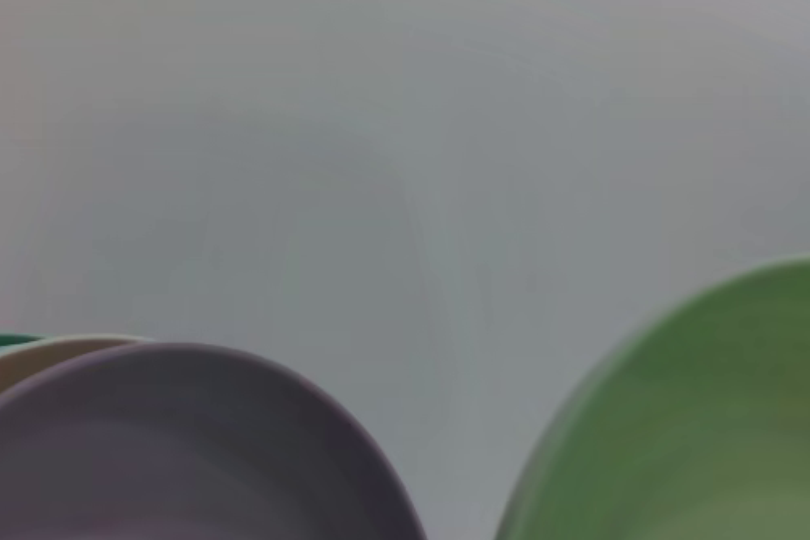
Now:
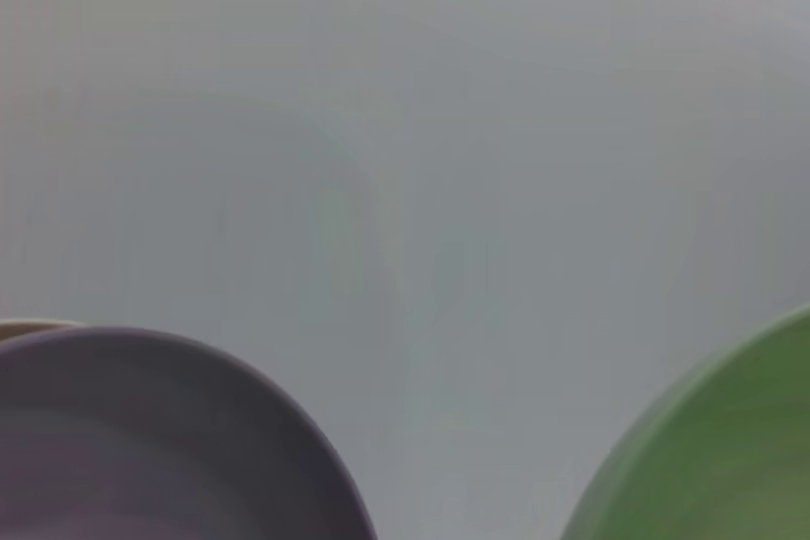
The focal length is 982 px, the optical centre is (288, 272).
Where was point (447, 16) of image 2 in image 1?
[491, 40]
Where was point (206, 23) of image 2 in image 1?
[258, 50]
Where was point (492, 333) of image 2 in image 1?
[537, 349]
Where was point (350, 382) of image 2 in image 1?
[397, 396]
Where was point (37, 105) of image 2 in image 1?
[99, 132]
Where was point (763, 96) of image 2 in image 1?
[808, 113]
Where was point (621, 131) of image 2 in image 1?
[665, 149]
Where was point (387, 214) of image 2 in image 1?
[433, 232]
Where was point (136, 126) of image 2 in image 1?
[192, 150]
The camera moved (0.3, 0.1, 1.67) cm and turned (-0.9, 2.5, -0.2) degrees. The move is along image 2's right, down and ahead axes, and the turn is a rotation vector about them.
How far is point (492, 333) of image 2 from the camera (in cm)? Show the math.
In image 1: (537, 349)
Lens distortion: small
Corrected for the turn = (537, 349) rotated by (0.9, -2.5, 0.2) degrees = (491, 334)
Shift in x = 491 - 492 = -1 px, too small to triangulate
Estimated depth ≈ 53.6 cm
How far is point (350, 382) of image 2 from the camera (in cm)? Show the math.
In image 1: (397, 396)
Lens distortion: small
Corrected for the turn = (397, 396) rotated by (0.9, -2.5, 0.2) degrees = (353, 380)
Shift in x = 353 - 350 = 3 px, too small to triangulate
Estimated depth ≈ 49.9 cm
